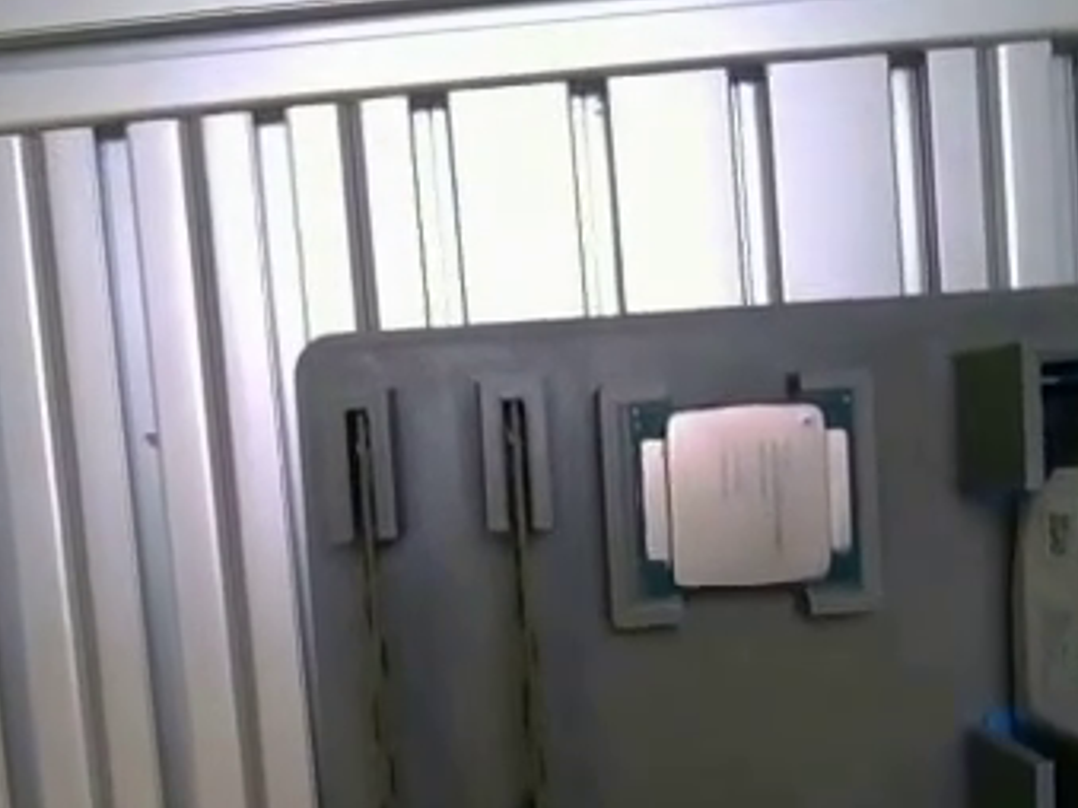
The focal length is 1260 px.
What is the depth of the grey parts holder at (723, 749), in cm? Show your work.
Real span: about 17.5 cm
Edge pixels: (315, 723), (1010, 681)
Apparent span = sqrt((1010 - 315)^2 + (723 - 681)^2) = 696 px
Depth = focal length * real span / apparent span = 1260 * 17.5 / 696 = 31.7 cm
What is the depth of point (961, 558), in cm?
30.9
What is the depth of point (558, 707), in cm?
31.3
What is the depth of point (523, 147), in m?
0.314
